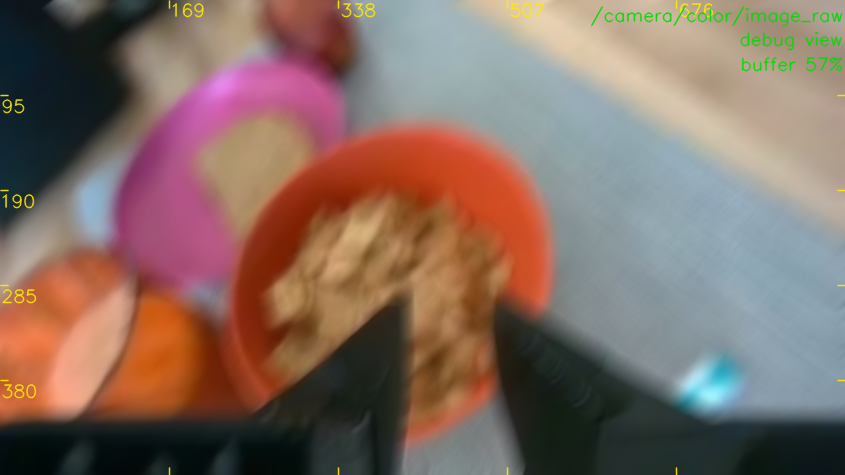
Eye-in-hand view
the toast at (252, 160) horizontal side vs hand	left
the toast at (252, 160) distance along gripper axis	0.231 meters
